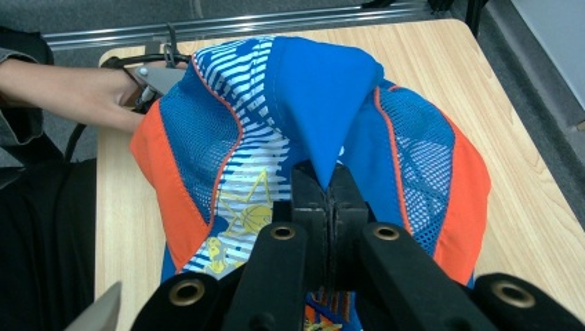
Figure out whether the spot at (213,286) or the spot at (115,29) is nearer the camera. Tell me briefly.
Should be the spot at (213,286).

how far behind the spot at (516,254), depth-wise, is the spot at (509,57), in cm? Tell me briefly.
Around 95.4 cm deeper.

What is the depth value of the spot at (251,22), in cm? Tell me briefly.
Looks like 126.1 cm.

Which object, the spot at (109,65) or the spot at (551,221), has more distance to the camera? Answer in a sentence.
The spot at (551,221) is the more distant one.

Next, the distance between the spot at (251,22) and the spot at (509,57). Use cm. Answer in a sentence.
They're about 114.7 cm apart.

